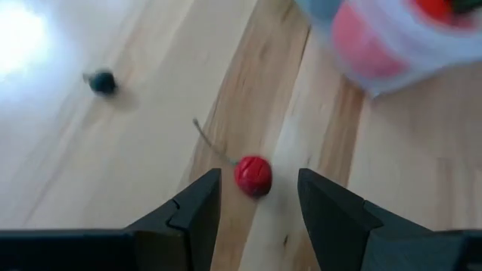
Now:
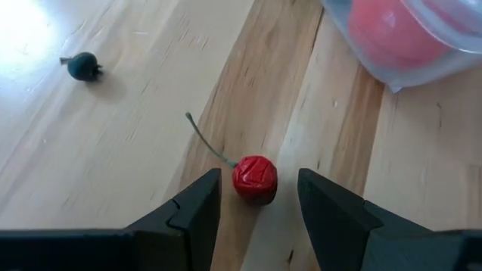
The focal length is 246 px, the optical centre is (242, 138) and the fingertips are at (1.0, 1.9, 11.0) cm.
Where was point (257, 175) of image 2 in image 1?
[254, 171]
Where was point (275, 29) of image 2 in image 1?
[268, 44]
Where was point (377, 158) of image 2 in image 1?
[359, 154]
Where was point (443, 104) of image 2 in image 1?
[414, 106]
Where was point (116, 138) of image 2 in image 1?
[132, 144]
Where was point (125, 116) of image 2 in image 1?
[139, 124]
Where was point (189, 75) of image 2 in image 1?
[193, 87]
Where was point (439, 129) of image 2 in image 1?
[411, 127]
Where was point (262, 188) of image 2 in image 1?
[259, 182]
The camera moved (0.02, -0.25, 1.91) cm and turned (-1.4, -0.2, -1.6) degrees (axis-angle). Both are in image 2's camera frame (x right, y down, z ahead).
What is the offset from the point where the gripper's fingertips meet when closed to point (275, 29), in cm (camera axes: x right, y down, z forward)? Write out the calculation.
Same point in image 1: (268, 44)
Lens distortion: small
Without the rotation = (268, 44) rotated by (1.4, 0.2, 1.6) degrees = (272, 38)
Disparity in y = 38 - 29 = 9 px, too small to triangulate
Depth by eye ~ 14.7 cm
Right of the camera = (x - centre x) * depth / focal length = (275 - 242) * 14.7 / 246 = 2.0 cm
Down from the camera = (y - centre y) * depth / focal length = (29 - 138) * 14.7 / 246 = -6.5 cm
From the fingertips = (right, down, depth) - fingertips = (2.0, -6.5, 14.7) - (1.0, 1.9, 11.0) = (1.0, -8.4, 3.7) cm
Is that point where the fingertips would close? no
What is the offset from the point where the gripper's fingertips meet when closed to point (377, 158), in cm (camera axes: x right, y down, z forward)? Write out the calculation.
Same point in image 1: (359, 154)
Lens distortion: small
Without the rotation = (359, 154) rotated by (1.4, 0.2, 1.6) degrees = (359, 151)
Disparity in x = 359 - 377 = -18 px
Pixels from centre = 359 - 242 = 117 px
Depth = (focal length * move right - pixels from centre * move ahead) / disparity = (246 * 0.02 - 117 * 1.91) / (-18) = (4.92 - 223.47) / (-18) = -218.55 / (-18) = 12.1 cm
Right of the camera = (x - centre x) * depth / focal length = (377 - 242) * 12.1 / 246 = 6.6 cm
Down from the camera = (y - centre y) * depth / focal length = (158 - 138) * 12.1 / 246 = 1.0 cm
From the fingertips = (right, down, depth) - fingertips = (6.6, 1.0, 12.1) - (1.0, 1.9, 11.0) = (5.6, -0.9, 1.1) cm
Is that point where the fingertips would close? no
